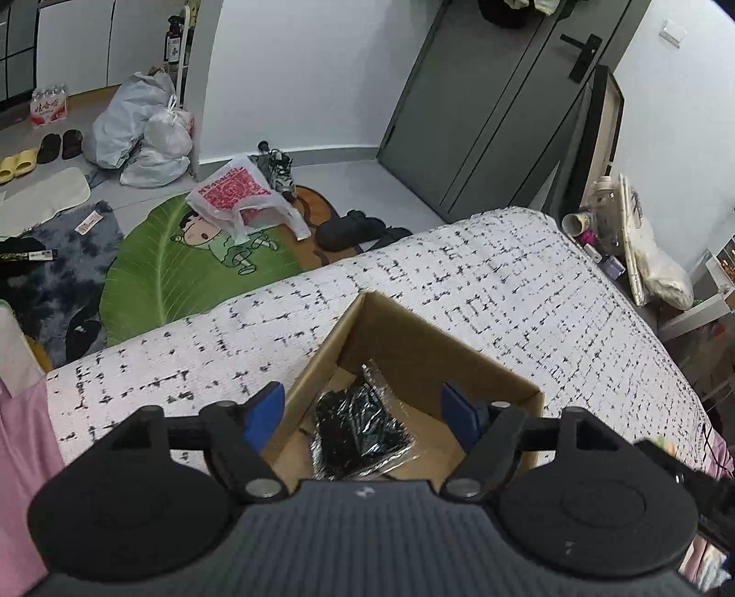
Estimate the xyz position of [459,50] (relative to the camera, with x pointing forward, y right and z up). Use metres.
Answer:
(1.104, 0.401, 1.078)

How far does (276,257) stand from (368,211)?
1.632ft

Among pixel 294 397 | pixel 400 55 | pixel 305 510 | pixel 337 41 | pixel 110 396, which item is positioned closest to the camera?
pixel 305 510

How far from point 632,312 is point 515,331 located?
41.1 centimetres

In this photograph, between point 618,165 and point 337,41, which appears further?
point 337,41

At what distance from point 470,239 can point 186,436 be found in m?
0.478

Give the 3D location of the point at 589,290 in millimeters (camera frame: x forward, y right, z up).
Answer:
(548, 426, 31)

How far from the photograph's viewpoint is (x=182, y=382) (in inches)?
9.15

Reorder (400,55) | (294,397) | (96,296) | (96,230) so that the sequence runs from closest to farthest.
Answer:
1. (294,397)
2. (96,296)
3. (96,230)
4. (400,55)

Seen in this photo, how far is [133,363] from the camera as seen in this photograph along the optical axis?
22.3 centimetres

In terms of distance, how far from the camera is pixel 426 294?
0.390m

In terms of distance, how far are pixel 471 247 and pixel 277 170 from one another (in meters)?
0.889

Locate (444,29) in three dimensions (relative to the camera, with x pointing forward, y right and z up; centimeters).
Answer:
(109.7, 35.1, 120.8)

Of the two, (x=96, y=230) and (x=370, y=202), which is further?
(x=370, y=202)

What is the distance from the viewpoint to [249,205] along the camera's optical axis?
0.935 meters

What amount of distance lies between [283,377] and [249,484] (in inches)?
8.49

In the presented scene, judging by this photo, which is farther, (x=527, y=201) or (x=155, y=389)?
(x=527, y=201)

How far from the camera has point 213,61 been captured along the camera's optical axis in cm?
79.9

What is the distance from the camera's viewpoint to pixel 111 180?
3.135ft

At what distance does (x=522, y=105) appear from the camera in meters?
1.030

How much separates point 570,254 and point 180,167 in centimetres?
122.2

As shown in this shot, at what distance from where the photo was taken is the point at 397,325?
24.5 centimetres

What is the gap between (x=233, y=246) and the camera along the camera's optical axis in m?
0.951
